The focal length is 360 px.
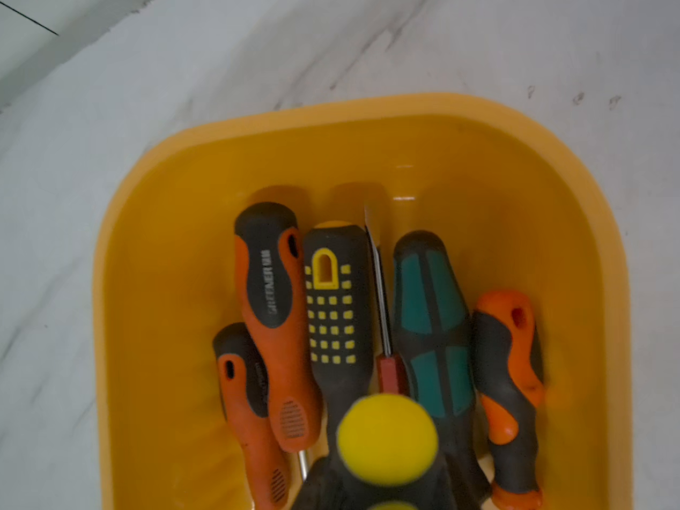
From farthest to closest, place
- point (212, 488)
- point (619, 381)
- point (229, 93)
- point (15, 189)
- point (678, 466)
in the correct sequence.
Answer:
point (15, 189) → point (229, 93) → point (212, 488) → point (678, 466) → point (619, 381)

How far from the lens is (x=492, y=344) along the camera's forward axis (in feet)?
0.398

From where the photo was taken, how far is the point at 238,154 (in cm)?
12.6

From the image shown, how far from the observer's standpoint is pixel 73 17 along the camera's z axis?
9.51 inches

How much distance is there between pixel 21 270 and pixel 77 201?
62mm

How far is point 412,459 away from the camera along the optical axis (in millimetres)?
70

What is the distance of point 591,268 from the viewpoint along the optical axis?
0.081 m

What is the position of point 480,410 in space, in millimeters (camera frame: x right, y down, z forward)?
(54, 56, 130)

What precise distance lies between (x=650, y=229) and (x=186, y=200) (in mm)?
177

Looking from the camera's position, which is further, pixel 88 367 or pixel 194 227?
pixel 88 367

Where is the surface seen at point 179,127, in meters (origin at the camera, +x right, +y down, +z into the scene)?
(-0.085, -0.064, 0.211)

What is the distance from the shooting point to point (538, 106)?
14.1cm

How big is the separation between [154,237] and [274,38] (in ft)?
0.363

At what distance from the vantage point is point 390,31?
16.6 cm

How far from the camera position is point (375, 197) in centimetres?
15.7

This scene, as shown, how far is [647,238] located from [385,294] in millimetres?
104

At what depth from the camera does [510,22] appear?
0.146 metres

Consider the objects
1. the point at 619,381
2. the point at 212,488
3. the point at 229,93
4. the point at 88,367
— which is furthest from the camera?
the point at 88,367

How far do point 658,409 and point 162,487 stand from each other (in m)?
0.198

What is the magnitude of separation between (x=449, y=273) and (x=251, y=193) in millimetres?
86

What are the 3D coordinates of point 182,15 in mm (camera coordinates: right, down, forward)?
(-83, -120, 212)

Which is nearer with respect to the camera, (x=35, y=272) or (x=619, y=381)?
(x=619, y=381)

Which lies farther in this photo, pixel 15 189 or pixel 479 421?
pixel 15 189
